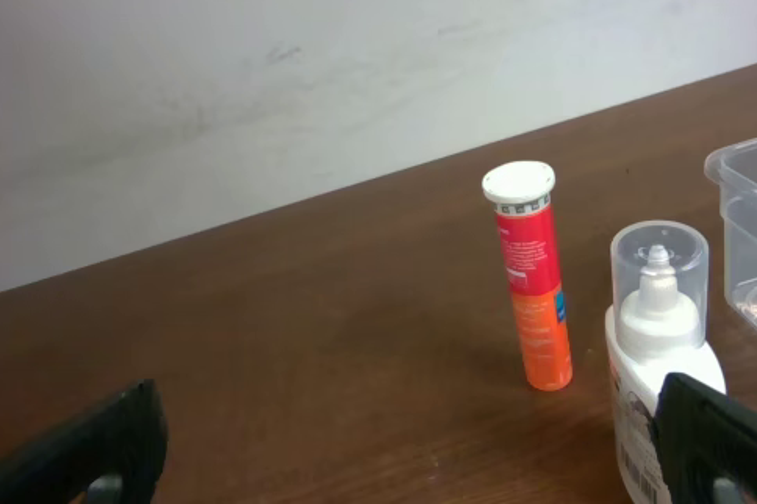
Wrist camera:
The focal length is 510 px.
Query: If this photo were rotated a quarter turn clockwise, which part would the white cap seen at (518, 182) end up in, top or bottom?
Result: bottom
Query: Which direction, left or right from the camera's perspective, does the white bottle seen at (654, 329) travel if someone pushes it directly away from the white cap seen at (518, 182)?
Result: right
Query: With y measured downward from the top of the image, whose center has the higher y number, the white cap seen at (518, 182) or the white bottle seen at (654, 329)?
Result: the white bottle
